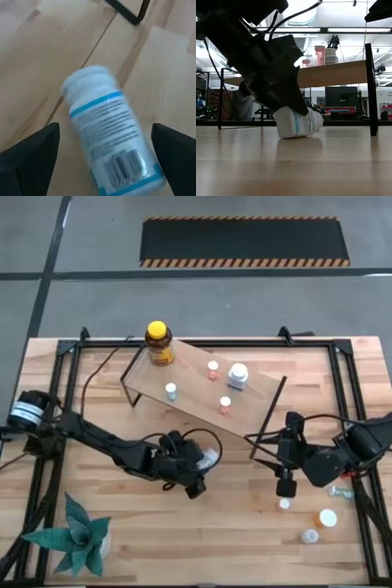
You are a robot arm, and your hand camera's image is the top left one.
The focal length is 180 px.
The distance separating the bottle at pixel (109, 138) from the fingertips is 2.5 centimetres.
